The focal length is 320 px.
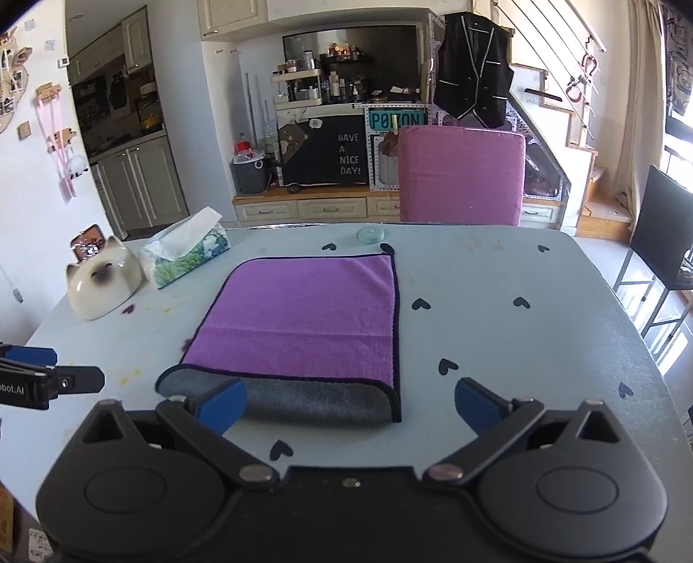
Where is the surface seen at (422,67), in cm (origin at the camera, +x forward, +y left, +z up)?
(179.1, -47.9, 163.1)

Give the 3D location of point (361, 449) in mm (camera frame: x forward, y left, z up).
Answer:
(303, -7, -150)

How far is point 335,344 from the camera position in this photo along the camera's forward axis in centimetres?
41.0

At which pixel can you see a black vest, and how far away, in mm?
[474,65], 1369 mm

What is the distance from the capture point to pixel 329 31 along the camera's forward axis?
167.9 centimetres

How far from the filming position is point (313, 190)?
2.166 m

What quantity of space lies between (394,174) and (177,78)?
1678 mm

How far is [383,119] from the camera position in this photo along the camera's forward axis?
1743mm

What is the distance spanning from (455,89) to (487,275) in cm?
158.0

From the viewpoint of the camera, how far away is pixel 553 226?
205.7cm

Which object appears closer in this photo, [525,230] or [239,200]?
[525,230]

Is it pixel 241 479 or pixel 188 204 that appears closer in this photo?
pixel 241 479

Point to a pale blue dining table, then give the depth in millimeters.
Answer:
(498,303), 450 millimeters

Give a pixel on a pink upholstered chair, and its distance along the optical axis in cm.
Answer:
(461,176), 168.1 cm

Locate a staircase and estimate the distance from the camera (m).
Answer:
[576, 130], 1.535 m

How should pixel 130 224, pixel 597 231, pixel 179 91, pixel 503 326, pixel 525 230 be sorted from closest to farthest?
1. pixel 503 326
2. pixel 525 230
3. pixel 179 91
4. pixel 597 231
5. pixel 130 224

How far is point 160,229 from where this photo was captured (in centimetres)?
245.2

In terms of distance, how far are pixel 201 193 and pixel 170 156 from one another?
1.325ft

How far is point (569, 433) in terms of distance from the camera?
2.51 inches

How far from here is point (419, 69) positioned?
183.8 centimetres

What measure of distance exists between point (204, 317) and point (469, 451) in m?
0.490
